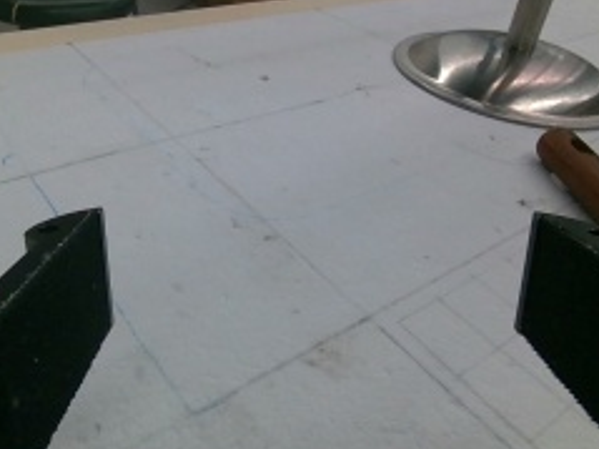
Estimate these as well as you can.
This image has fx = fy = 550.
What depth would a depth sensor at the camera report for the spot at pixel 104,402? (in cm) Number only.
13.9

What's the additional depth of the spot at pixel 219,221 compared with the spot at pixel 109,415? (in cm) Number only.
6.6

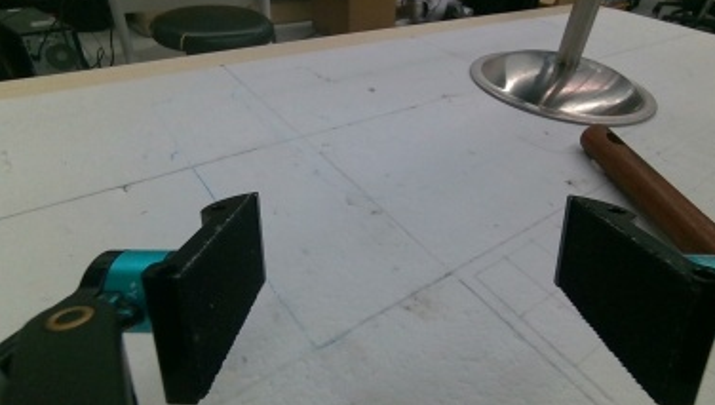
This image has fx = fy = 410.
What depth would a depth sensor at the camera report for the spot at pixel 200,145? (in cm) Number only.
23.6

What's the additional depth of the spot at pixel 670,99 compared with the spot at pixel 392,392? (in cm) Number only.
20.4

